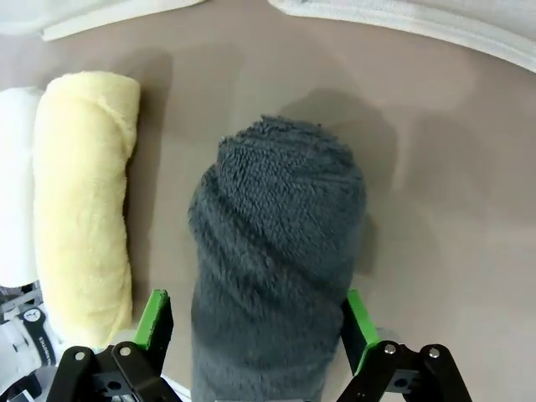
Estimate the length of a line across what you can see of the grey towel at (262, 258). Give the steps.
True size: about 6.2 cm
Endpoints: (198, 258), (355, 258)
Size in the image = 355 - 198 = 157 px
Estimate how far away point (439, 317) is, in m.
0.148
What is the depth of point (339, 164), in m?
0.100
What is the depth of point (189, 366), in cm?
24.7
